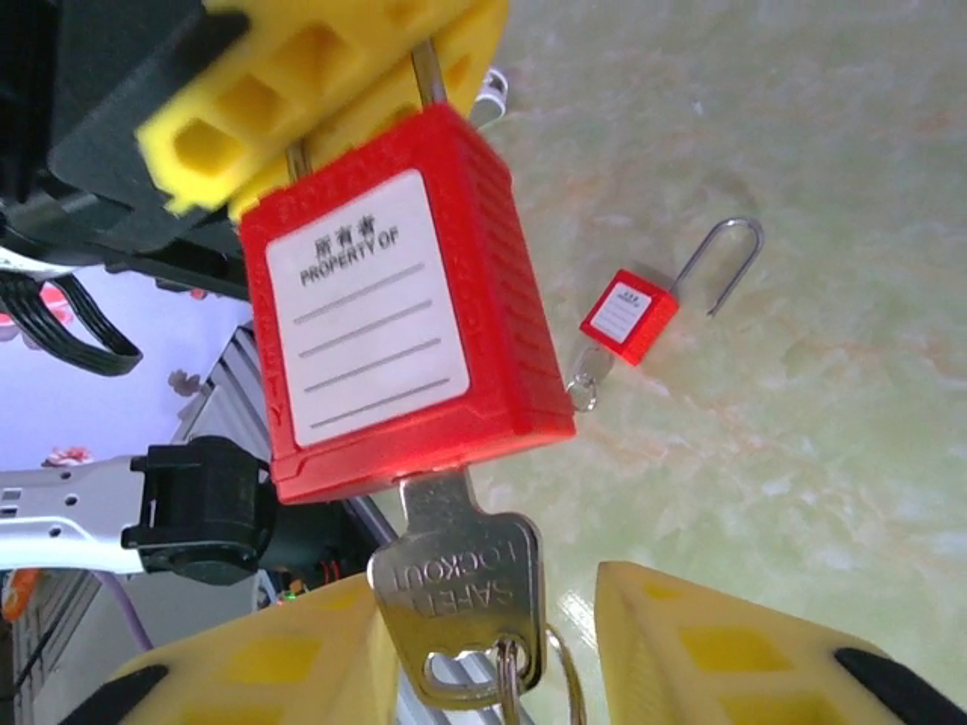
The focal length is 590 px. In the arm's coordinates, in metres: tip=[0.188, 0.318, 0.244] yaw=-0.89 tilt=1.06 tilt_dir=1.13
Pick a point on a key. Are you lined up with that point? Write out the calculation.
Key: pixel (454, 582)
Spot straight below the gripper: (498, 594)
Gap right in the image ≈ 0.000 m
Gap up in the image ≈ 0.001 m
Image right, in the arm's axes = (cos(yaw), sin(yaw)) = (cos(-0.89), sin(-0.89)) = (0.629, -0.777)
Image up, in the arm's axes = (-sin(yaw), cos(yaw)) = (0.777, 0.629)
Move = gap right × image right + gap up × image up = 0.000 × (0.629, -0.777) + 0.001 × (0.777, 0.629) = (0.001, 0.001) m
Goal = tip + move = (0.188, 0.318) + (0.001, 0.001) = (0.189, 0.319) m
Length of the move = √(0.001² + 0.001²) = 0.001 m
Lined up (within 0.02 m)? 0.001 < 0.02, so yes
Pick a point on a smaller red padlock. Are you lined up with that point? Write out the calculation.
Smaller red padlock: pixel (627, 314)
Spot straight below the gripper: (498, 594)
Gap right in the image ≈ -0.057 m, after correcting for the viewing angle (in raw pixels, the point is right of the landing spot)
Gap up in the image ≈ 0.168 m
Image right, in the arm's axes = (cos(yaw), sin(yaw)) = (cos(-0.89), sin(-0.89)) = (0.629, -0.777)
Image up, in the arm's axes = (-sin(yaw), cos(yaw)) = (0.777, 0.629)
Move = gap right × image right + gap up × image up = -0.057 × (0.629, -0.777) + 0.168 × (0.777, 0.629) = (0.095, 0.150) m
Goal = tip + move = (0.188, 0.318) + (0.095, 0.150) = (0.283, 0.468) m
Length of the move = √(0.095² + 0.150²) = 0.178 m
Lined up (within 0.02 m)? 0.178 ≥ 0.02, so no
